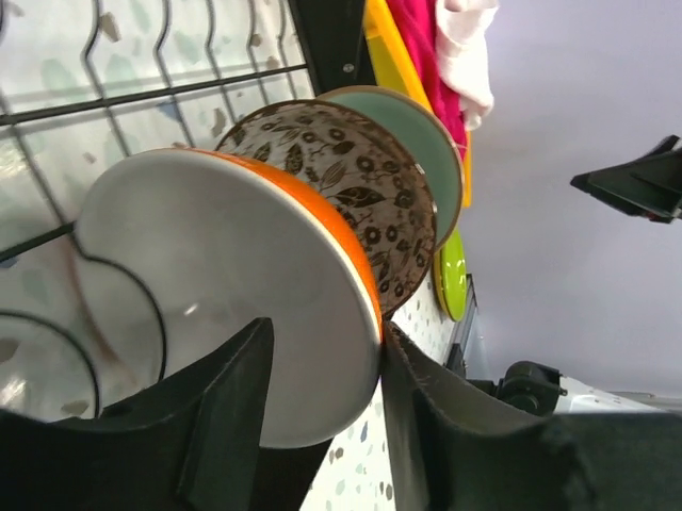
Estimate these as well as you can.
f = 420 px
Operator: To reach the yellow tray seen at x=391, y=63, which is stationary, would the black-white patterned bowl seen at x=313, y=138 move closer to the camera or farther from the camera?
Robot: farther
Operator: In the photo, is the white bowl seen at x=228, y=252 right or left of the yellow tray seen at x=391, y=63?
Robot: left
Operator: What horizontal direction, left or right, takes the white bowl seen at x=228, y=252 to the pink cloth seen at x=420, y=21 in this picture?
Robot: right
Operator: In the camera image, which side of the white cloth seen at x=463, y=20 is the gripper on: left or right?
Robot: left
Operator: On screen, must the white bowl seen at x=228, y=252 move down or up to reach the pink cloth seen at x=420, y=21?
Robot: up
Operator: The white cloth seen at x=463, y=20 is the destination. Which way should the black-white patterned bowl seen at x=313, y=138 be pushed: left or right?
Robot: right
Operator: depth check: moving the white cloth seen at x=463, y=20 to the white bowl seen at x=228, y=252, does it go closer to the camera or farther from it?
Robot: closer
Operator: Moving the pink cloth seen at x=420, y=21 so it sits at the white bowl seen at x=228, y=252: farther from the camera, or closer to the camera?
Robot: closer
